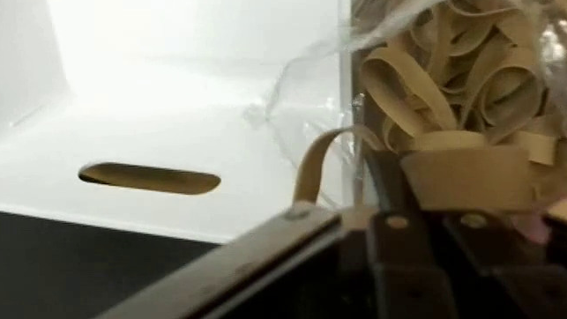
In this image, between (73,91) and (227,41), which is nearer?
(227,41)

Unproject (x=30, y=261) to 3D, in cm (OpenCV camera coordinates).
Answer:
(-21.6, 8.7, 56.0)

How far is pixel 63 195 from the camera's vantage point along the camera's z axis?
1.356ft

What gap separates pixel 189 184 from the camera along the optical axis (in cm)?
42.9

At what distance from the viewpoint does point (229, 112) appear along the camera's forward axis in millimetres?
497

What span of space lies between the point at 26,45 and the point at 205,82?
13.9 cm

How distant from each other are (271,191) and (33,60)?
0.24 metres

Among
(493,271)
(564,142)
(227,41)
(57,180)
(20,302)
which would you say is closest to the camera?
(493,271)

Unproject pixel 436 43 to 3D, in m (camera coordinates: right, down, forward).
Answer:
(0.067, -0.051, 0.282)

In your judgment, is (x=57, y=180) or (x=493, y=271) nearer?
(x=493, y=271)

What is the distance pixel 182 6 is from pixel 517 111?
27.6cm

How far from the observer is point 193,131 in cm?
47.9

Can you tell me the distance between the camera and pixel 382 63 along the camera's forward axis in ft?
0.96

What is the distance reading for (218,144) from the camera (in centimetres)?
46.0

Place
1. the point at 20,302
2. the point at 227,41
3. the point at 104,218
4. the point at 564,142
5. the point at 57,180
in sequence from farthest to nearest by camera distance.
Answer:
1. the point at 20,302
2. the point at 227,41
3. the point at 57,180
4. the point at 104,218
5. the point at 564,142

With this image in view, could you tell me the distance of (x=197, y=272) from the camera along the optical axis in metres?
0.11

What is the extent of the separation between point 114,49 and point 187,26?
2.79 inches

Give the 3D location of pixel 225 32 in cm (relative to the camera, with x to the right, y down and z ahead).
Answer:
(-4.3, -9.5, 47.6)

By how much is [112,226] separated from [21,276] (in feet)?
0.70

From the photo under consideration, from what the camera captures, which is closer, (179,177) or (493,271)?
(493,271)

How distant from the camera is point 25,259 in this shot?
0.56m

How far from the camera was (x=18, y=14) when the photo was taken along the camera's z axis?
48.3cm

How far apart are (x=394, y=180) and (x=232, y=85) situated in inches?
14.03
